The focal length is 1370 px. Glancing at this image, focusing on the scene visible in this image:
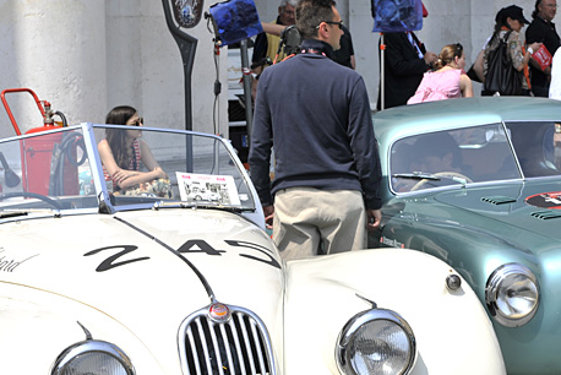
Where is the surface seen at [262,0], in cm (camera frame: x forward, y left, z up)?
(1908, 24, 256)

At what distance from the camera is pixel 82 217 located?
5.00m

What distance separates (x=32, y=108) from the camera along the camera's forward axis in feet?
36.8

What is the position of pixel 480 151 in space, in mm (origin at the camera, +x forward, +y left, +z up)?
(7444, -1093, 199)

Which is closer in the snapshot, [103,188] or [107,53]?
[103,188]

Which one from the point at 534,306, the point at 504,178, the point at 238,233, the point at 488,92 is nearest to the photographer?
the point at 238,233

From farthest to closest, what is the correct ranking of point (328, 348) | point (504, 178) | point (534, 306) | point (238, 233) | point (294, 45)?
point (294, 45) → point (504, 178) → point (534, 306) → point (238, 233) → point (328, 348)

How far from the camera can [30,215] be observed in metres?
5.04

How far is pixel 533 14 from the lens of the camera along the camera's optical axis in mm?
15823

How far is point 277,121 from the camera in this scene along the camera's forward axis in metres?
6.67

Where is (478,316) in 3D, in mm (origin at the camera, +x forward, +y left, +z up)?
(4353, -635, -414)

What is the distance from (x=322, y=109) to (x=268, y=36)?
7.37 meters

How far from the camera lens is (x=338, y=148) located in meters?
6.61

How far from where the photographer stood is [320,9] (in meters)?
6.83

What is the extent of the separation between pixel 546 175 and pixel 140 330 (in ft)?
12.6

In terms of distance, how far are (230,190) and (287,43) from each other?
567cm

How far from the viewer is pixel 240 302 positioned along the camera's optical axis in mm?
4192

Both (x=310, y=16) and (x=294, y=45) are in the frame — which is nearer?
(x=310, y=16)

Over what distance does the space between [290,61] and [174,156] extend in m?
1.37

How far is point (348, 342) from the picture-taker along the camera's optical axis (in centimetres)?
409

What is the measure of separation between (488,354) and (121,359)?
1168 mm

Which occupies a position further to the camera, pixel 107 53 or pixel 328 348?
pixel 107 53

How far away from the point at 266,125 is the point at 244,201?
4.73 feet
